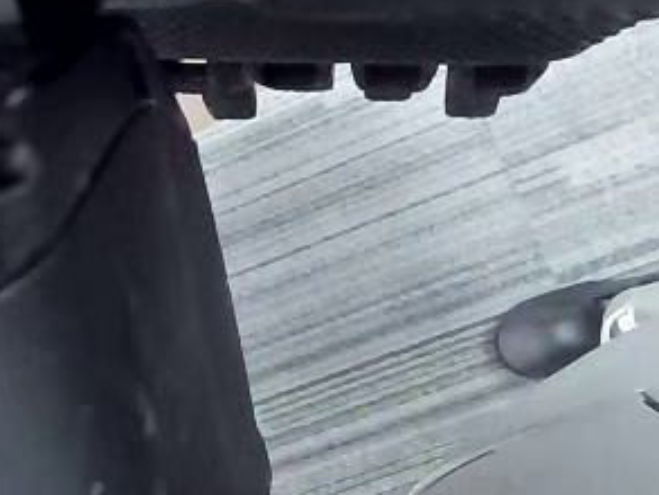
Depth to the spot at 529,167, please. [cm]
Maybe 59.9 centimetres.
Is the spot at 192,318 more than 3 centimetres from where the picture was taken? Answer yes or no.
Yes.
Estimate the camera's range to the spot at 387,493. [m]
The camera is 0.579 metres from the spot at 387,493.
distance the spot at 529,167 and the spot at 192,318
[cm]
My estimate is 57.0 centimetres.
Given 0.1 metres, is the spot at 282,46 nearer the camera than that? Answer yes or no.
Yes.
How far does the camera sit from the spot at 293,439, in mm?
The depth is 597 millimetres.
